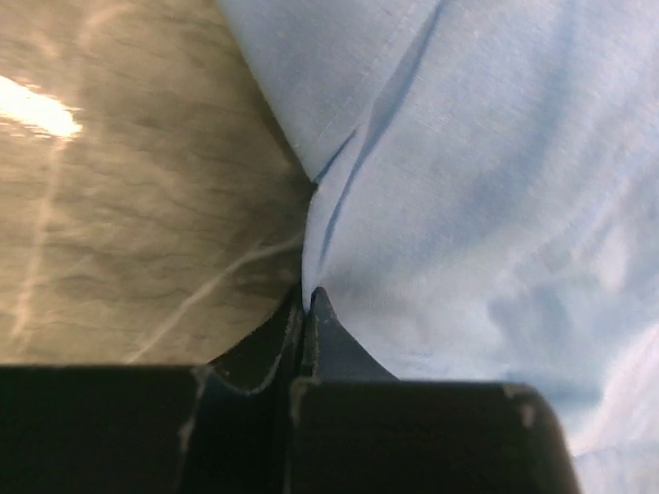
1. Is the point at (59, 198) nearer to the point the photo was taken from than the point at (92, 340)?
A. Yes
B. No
A
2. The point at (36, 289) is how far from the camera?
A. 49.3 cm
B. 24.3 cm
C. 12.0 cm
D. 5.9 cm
C
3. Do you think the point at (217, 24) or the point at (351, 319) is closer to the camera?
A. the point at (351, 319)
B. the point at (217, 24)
B
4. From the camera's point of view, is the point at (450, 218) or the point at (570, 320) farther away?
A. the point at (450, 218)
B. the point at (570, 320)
B
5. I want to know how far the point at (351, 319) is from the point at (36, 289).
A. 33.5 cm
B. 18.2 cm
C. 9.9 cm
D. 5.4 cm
C
